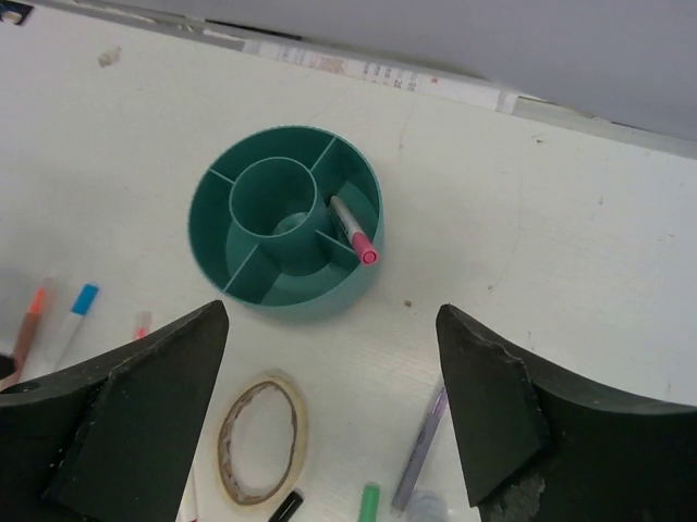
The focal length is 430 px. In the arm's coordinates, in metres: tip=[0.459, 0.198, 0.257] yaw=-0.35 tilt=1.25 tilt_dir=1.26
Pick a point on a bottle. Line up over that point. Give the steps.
Bottle: pixel (427, 506)
Where the gripper would land: (378, 382)
Error right in the image ≈ 0.037 m
Error up in the image ≈ -0.095 m
Image right, in the arm's axes = (cos(yaw), sin(yaw)) = (cos(-0.35), sin(-0.35)) = (0.939, -0.343)
Image up, in the arm's axes = (-sin(yaw), cos(yaw)) = (0.343, 0.939)
Move = error right * image right + error up * image up = 0.037 * (0.939, -0.343) + (-0.095) * (0.343, 0.939) = (0.002, -0.102) m
Target = tip + move = (0.459, 0.198) + (0.002, -0.102) = (0.461, 0.096) m
Distance to move = sqrt(0.002^2 + (-0.102)^2) = 0.102 m
Lined up to begin with (within 0.02 m)? 0.102 >= 0.02, so no
